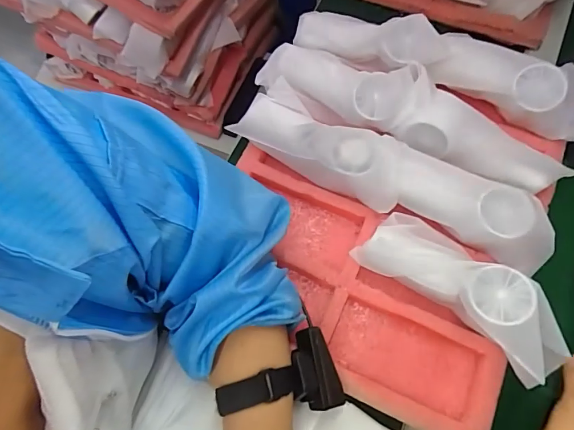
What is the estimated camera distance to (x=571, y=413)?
1.068 feet

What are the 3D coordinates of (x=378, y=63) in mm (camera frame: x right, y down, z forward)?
(114, -188, 492)

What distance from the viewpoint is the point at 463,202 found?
399mm

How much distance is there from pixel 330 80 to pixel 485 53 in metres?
0.18

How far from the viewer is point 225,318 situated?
12.57 inches

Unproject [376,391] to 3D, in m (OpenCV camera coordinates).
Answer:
(0.085, 0.167, 0.376)

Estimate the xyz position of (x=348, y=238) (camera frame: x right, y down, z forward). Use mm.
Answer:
(69, 26, 443)

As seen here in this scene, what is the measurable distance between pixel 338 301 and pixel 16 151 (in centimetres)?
30.4

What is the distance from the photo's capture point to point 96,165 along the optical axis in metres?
0.22

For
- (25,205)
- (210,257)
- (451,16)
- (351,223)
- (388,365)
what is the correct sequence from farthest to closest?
(451,16)
(351,223)
(388,365)
(210,257)
(25,205)

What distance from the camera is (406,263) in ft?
1.28

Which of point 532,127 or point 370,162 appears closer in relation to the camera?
point 370,162

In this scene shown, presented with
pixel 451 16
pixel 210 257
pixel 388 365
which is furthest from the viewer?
pixel 451 16

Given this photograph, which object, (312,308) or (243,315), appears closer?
(243,315)

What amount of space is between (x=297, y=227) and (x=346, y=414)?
19.5 centimetres

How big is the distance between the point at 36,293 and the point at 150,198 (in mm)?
91

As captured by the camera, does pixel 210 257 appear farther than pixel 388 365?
No

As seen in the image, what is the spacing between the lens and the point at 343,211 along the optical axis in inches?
17.49

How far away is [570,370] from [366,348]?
0.606 feet

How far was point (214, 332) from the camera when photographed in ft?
1.04

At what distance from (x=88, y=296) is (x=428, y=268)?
0.961ft

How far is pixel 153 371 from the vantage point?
0.38 metres

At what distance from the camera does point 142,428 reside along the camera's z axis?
1.179 feet
